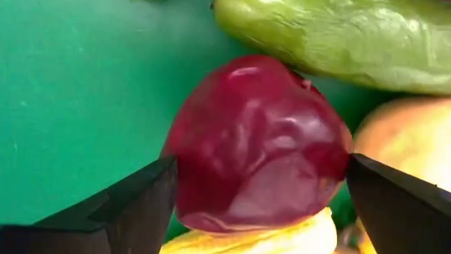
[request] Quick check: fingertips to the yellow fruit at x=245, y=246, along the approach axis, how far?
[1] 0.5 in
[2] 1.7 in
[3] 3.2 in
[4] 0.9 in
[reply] 4
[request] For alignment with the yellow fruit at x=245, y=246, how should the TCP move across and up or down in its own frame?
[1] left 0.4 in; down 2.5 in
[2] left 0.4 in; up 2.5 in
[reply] 1
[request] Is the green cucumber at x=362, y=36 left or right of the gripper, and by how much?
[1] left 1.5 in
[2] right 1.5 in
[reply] 2
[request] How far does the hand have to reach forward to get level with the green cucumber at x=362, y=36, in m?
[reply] 0.020 m
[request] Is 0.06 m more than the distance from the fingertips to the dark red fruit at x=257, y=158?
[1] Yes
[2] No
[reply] 1
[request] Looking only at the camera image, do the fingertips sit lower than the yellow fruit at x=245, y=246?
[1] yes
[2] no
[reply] 2
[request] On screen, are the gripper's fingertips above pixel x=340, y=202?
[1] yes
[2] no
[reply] 1
